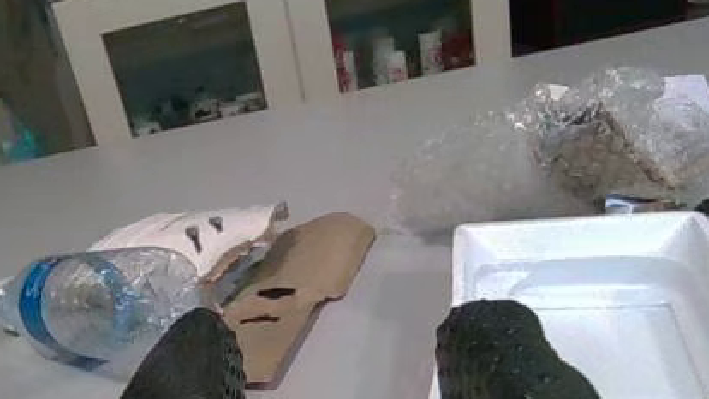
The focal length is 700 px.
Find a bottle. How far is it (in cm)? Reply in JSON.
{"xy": [89, 307], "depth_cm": 32.5}
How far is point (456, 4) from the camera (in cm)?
116.3
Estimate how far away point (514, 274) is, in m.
0.31
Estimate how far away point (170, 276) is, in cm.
31.9
